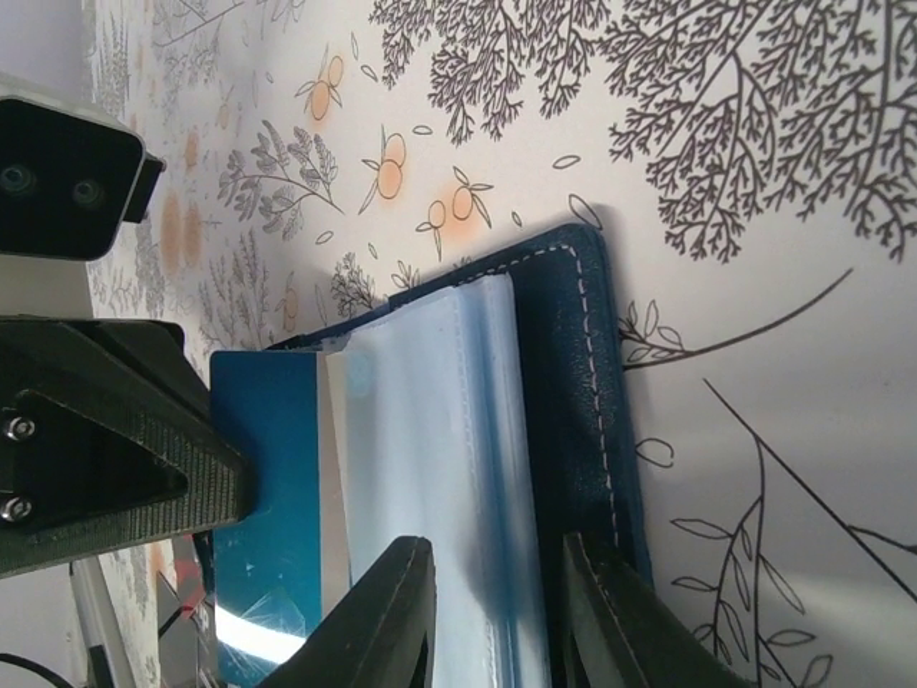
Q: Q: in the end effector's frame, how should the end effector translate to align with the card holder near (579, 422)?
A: right by 1 centimeter / up by 2 centimeters
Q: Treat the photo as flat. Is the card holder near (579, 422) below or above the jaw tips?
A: above
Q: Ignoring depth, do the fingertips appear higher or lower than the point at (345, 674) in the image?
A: higher
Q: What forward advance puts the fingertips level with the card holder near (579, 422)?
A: 1 centimeter
